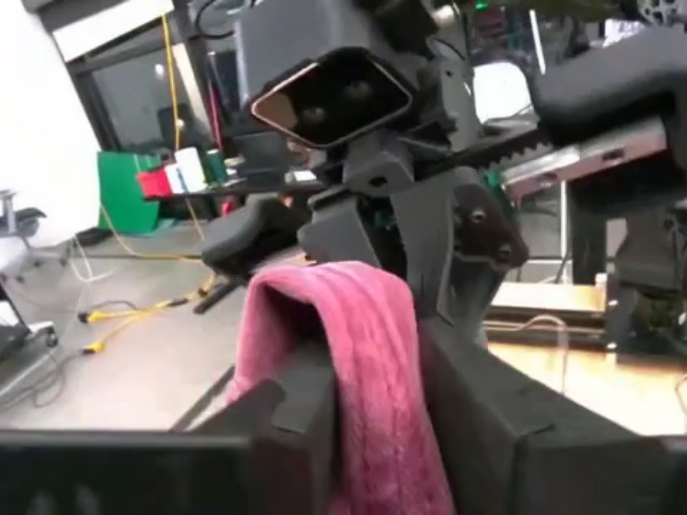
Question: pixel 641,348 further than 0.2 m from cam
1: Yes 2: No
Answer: 1

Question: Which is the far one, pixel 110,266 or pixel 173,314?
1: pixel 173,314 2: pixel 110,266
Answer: 2

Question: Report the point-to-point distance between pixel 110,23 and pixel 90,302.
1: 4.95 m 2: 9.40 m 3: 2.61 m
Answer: 3

